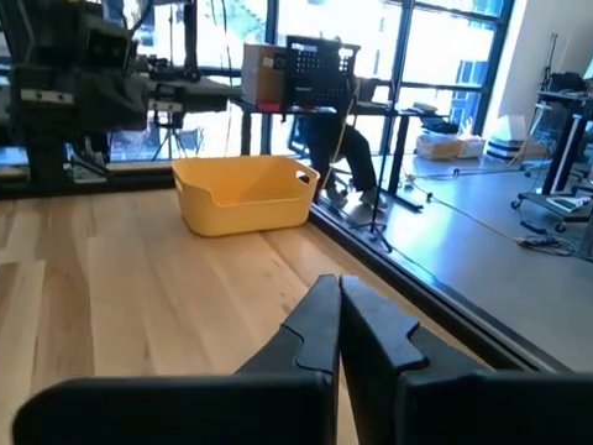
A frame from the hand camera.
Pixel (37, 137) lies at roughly 2.0 ft from the camera.
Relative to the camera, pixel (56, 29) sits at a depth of 1.5 ft.
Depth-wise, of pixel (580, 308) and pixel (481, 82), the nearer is pixel (580, 308).
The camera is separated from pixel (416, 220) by 10.1 ft.
